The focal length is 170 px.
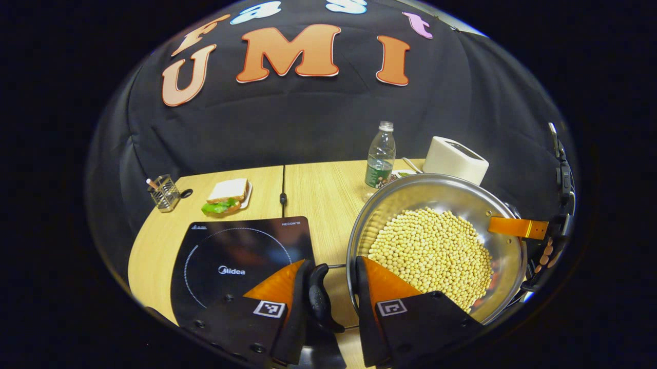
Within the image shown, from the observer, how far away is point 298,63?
16.23 inches

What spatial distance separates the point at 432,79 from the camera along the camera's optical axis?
0.413 m

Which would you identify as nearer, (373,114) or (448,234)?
(448,234)

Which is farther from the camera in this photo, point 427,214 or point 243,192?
point 243,192

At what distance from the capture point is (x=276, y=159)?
656 millimetres

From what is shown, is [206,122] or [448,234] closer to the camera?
[448,234]

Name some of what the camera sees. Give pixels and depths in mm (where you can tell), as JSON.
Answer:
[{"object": "black induction cooktop", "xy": [236, 256], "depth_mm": 223}, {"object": "steel pot", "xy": [410, 192], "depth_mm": 230}, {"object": "water bottle", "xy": [380, 157]}, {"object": "plate", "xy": [247, 196], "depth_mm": 422}, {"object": "wire holder", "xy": [164, 192]}, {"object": "cable", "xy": [282, 194]}]

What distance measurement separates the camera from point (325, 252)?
28.9 centimetres

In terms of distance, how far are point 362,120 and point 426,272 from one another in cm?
58.8

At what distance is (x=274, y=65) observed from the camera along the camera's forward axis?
397 millimetres

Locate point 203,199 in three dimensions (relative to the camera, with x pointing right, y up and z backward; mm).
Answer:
(-407, -52, -421)

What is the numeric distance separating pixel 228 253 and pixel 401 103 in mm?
733

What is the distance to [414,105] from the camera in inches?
20.14

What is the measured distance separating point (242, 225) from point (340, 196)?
264mm

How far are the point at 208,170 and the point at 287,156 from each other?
401 millimetres

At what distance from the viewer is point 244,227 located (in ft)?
0.929

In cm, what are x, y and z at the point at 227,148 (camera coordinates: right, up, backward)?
(-41.8, 17.2, -57.9)

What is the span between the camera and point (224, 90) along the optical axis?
1.355 feet
